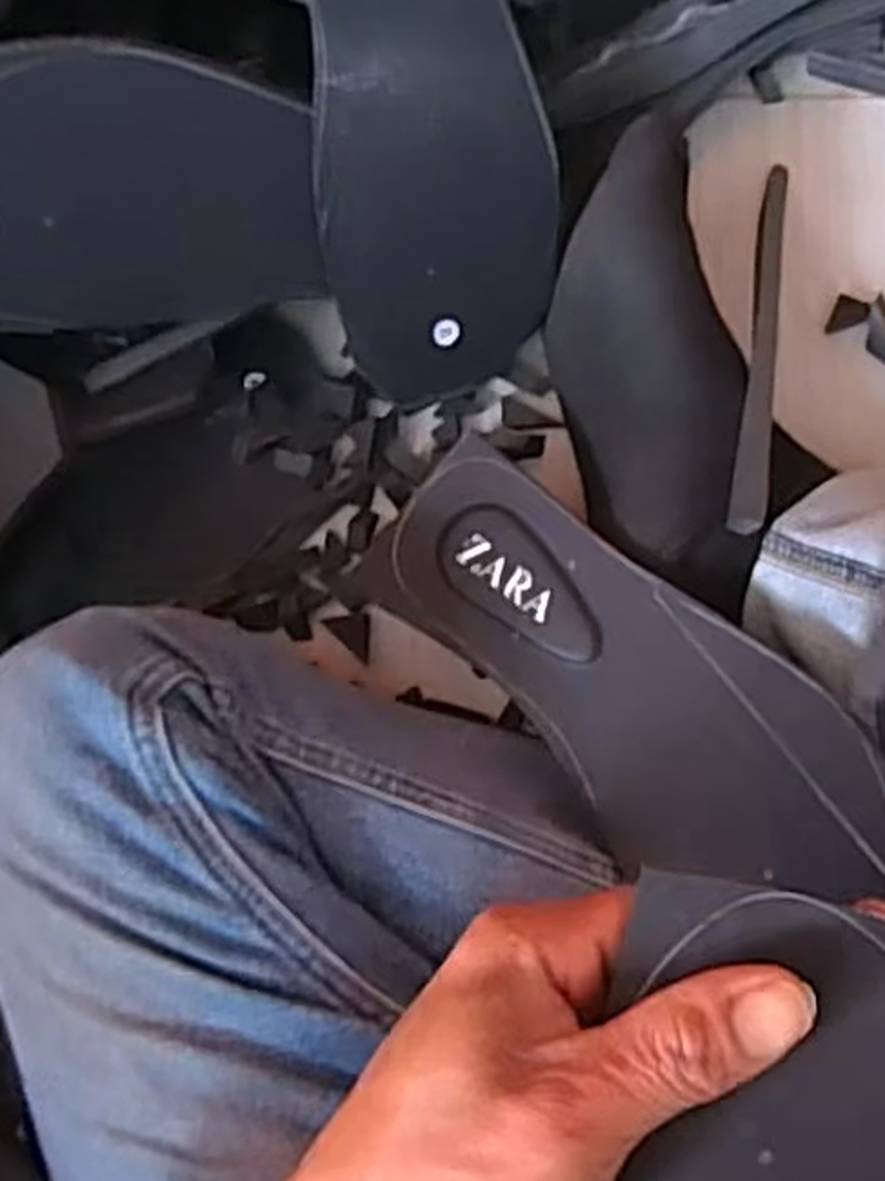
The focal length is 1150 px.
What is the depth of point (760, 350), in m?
0.49
